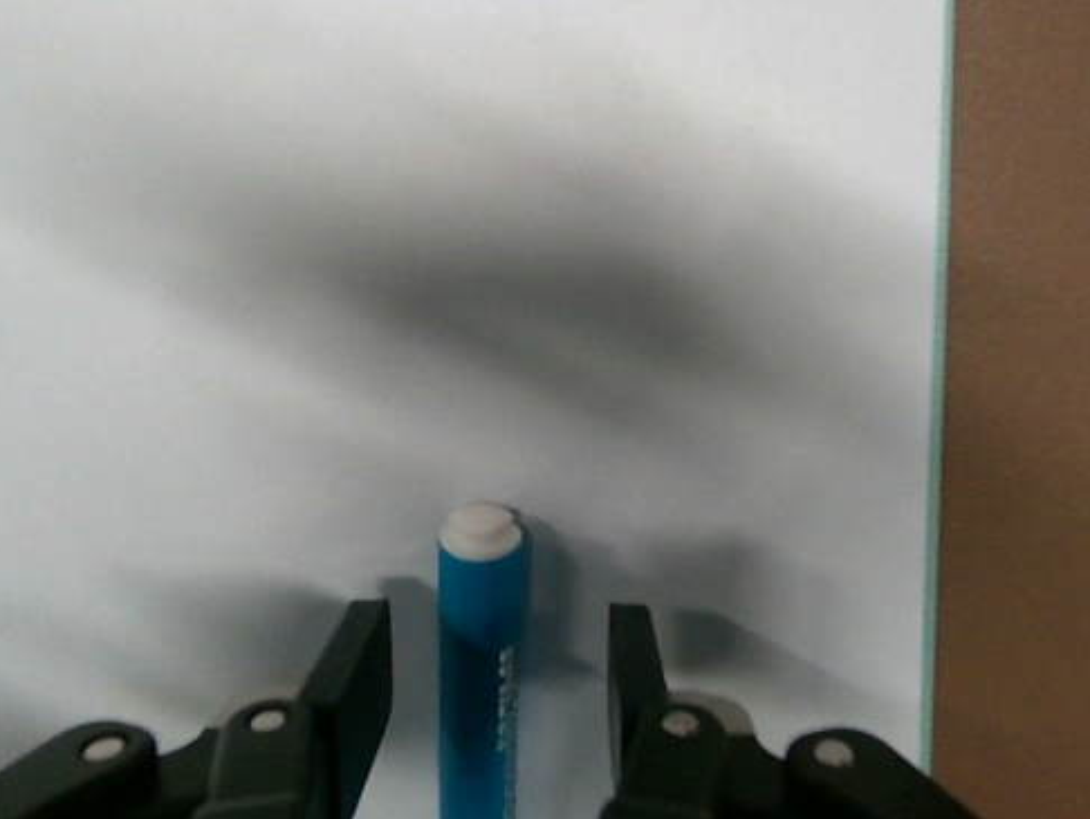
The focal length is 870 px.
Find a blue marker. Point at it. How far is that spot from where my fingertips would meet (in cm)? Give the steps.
Where the fingertips would meet: at (504, 656), depth ≈ 16.4 cm
Blue marker: at (483, 698), depth ≈ 16.2 cm
Ahead = object depth - fingertip depth = 16.2 - 16.4 = -0.2 cm
Right of the fingertips ≈ -0.4 cm
Down from the fingertips ≈ 0.8 cm
Total distance = √(ahead² + right² + down²) = √((-0.2)² + (-0.4)² + 0.8²) = 0.9 cm
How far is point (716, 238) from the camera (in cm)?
15.5
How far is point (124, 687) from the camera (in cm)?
17.7
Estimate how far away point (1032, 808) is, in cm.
17.9
